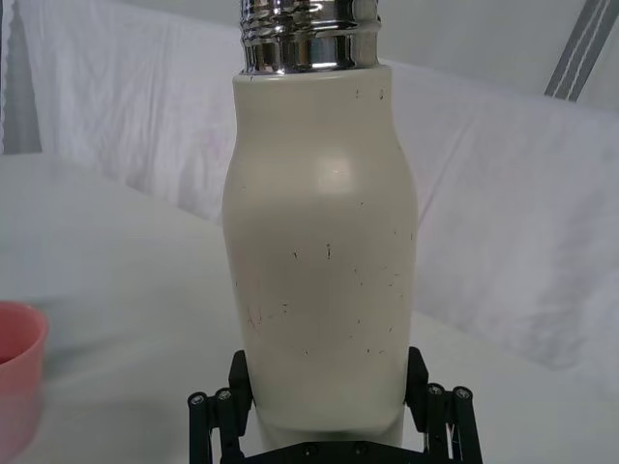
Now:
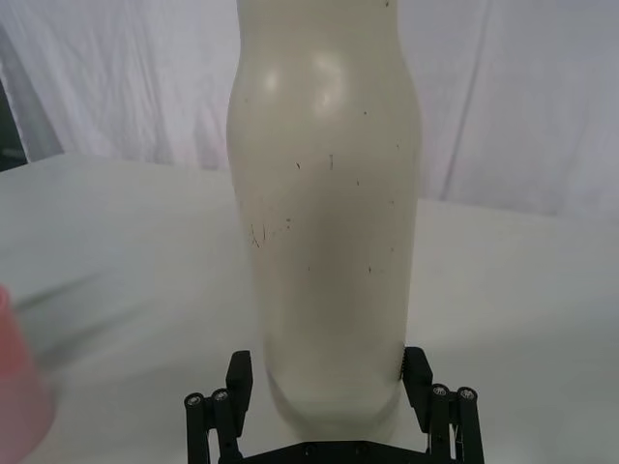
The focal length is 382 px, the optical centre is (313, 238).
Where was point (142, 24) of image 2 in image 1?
[164, 70]
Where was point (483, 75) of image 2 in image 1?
[432, 207]
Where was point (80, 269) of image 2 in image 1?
[63, 285]
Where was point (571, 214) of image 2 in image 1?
[474, 327]
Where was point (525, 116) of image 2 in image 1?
[456, 245]
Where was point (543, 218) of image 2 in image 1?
[453, 327]
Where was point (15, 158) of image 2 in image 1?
out of view
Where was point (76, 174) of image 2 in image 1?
[58, 179]
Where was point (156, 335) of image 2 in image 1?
[133, 366]
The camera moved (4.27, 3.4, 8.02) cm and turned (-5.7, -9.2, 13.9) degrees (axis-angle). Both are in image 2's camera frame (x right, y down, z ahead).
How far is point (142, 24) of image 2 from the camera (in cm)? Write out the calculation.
Same point in image 1: (164, 70)
Lens distortion: small
With the camera's turn undone = (164, 70) rotated by (5.7, 9.2, -13.9) degrees = (186, 68)
Disparity in x = 186 - 142 = 44 px
Pixels from centre = 186 - 313 = -127 px
Depth = (focal length * move right - pixels from centre * move ahead) / disparity = (382 * 4.27 - (-127) * 8.02) / 44 = (1631.14 - (-1018.54)) / 44 = 2649.68 / 44 = 60.2 cm
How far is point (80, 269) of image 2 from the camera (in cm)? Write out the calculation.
Same point in image 1: (63, 285)
Lens distortion: small
With the camera's turn undone = (63, 285) rotated by (5.7, 9.2, -13.9) degrees = (157, 291)
Disparity in x = 157 - 80 = 77 px
Pixels from centre = 157 - 313 = -156 px
Depth = (focal length * move right - pixels from centre * move ahead) / disparity = (382 * 4.27 - (-156) * 8.02) / 77 = (1631.14 - (-1251.12)) / 77 = 2882.26 / 77 = 37.4 cm
